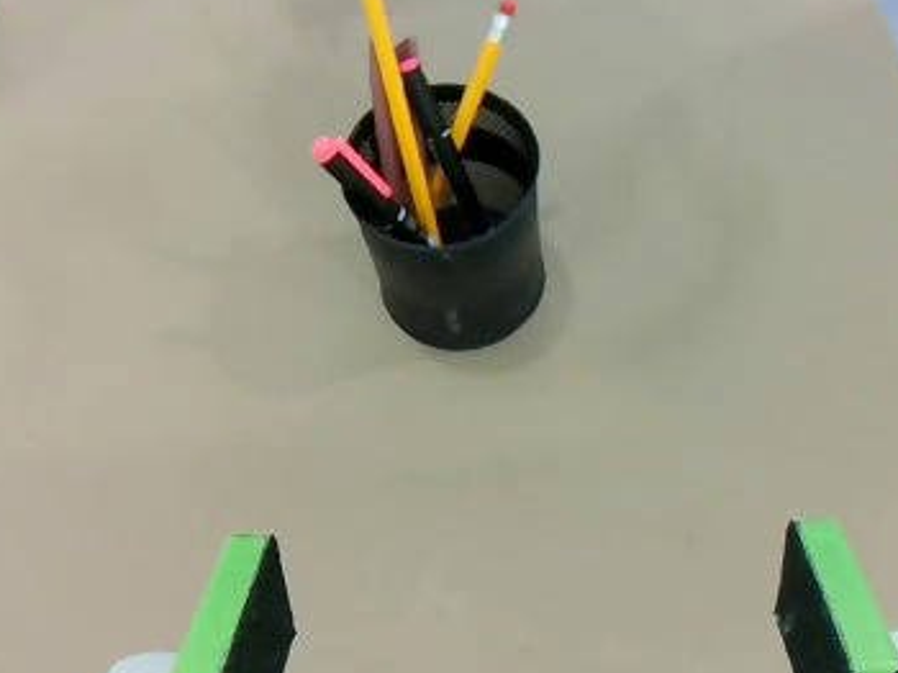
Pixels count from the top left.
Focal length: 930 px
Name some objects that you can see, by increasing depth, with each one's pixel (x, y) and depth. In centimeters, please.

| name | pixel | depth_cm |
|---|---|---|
| black marker | [337, 157] | 36.3 |
| black marker | [416, 86] | 37.0 |
| yellow pencil | [468, 109] | 37.6 |
| black mesh pencil cup | [470, 291] | 39.6 |

